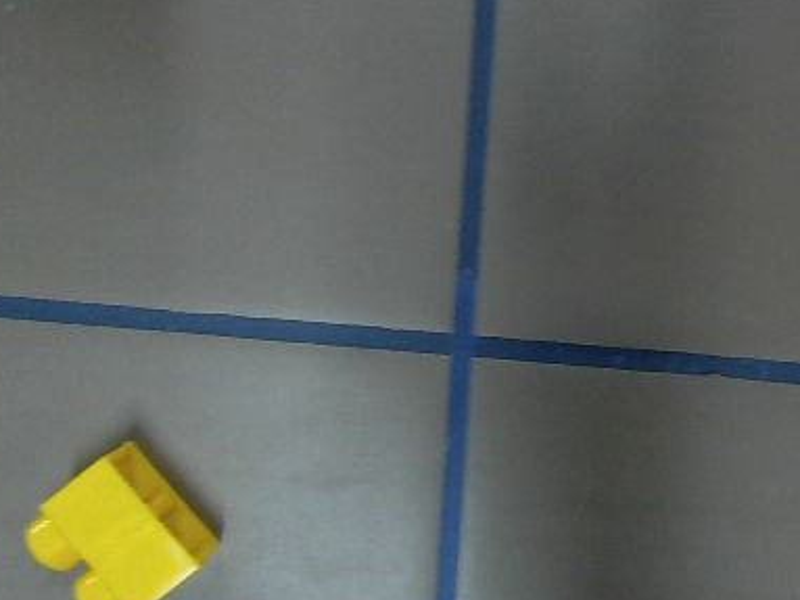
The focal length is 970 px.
Q1. How wide should I open the fingers to get around the yellow brick (millimeters)? Answer in JSON.
A1. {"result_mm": 63}

Q2. Please report the distance between the lens and the yellow brick. Give it in millimeters. Answer in JSON.
A2. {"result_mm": 416}

